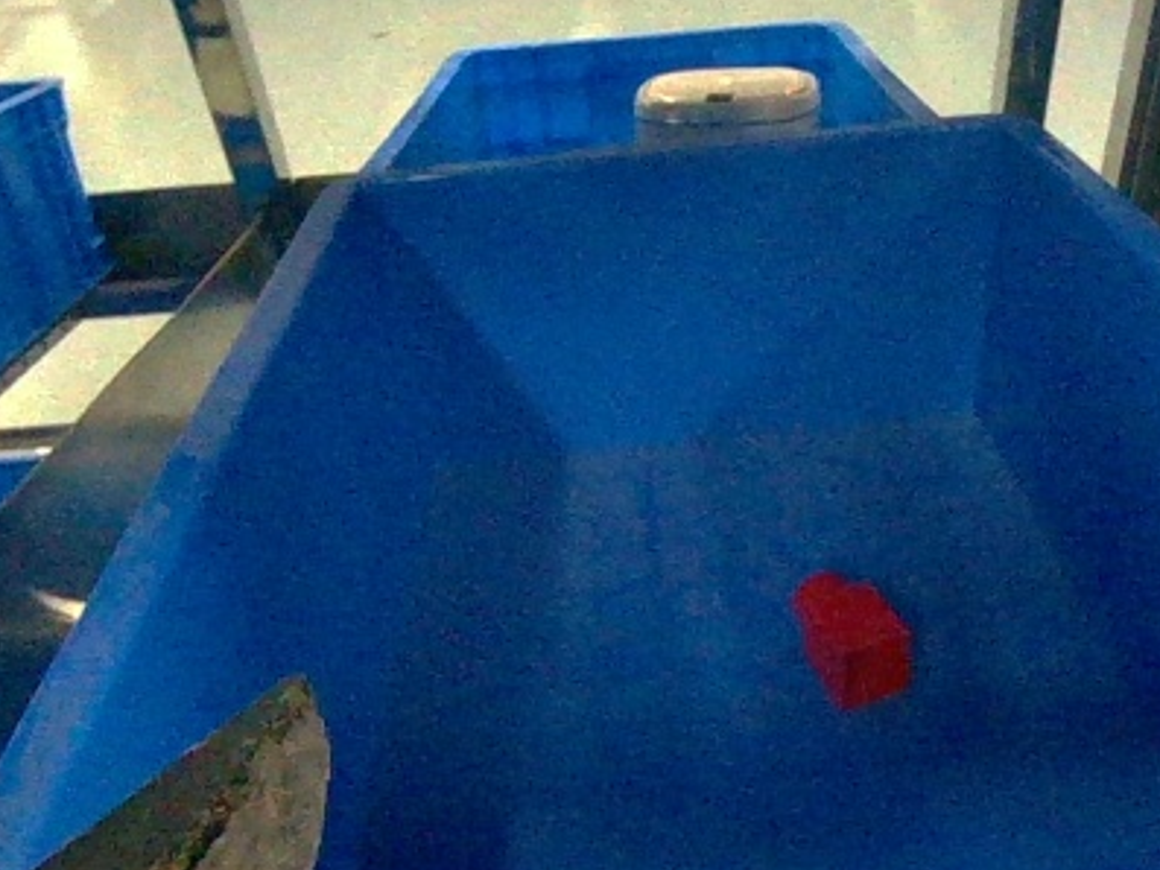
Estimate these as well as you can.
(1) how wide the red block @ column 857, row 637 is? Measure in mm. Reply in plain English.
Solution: The red block @ column 857, row 637 has a width of 43mm.
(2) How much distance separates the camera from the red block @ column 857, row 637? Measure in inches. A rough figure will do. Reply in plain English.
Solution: The red block @ column 857, row 637 appears at a camera distance of 19in.
